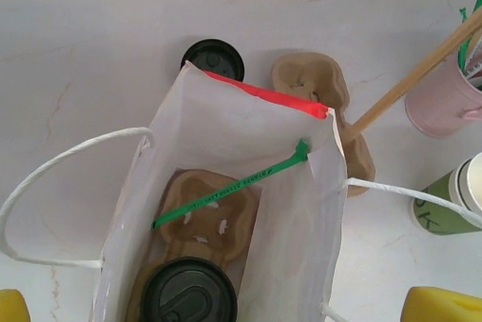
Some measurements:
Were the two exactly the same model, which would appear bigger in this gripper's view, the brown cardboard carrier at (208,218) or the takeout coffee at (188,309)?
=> The takeout coffee.
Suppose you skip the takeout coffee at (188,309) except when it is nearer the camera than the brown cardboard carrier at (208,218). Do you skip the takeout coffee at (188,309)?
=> No.
